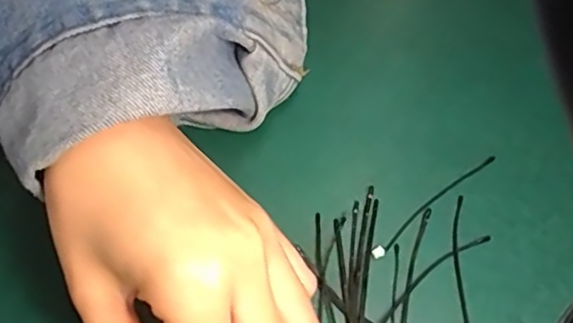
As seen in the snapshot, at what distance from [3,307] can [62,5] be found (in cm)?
12.5

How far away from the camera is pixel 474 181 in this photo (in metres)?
0.27

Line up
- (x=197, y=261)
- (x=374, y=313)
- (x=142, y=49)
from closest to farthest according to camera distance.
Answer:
1. (x=197, y=261)
2. (x=142, y=49)
3. (x=374, y=313)

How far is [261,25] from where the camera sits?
0.25 meters

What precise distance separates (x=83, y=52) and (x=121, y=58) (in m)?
0.01

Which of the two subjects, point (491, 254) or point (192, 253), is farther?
point (491, 254)

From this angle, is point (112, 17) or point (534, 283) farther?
point (534, 283)

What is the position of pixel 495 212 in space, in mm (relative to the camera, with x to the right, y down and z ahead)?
(88, 21, 265)

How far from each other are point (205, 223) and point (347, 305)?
0.09 meters

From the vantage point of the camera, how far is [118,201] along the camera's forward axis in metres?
0.18

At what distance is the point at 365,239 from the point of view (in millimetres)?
258

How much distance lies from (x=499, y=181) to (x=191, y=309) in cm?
15.7

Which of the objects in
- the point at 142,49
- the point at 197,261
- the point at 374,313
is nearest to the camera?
the point at 197,261

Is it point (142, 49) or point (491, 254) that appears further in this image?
point (491, 254)

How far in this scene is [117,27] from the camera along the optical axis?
0.20 metres

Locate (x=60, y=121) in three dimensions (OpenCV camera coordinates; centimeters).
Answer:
(-7.3, -1.3, 18.8)

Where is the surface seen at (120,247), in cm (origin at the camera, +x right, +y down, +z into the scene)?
(-5.1, 2.6, 18.2)

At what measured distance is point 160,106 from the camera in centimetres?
19.5

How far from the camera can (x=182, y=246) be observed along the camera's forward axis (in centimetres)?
17.7

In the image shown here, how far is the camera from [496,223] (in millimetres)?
263

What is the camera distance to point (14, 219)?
25.9cm

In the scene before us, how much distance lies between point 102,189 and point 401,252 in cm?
13.0

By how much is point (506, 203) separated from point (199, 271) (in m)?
0.15
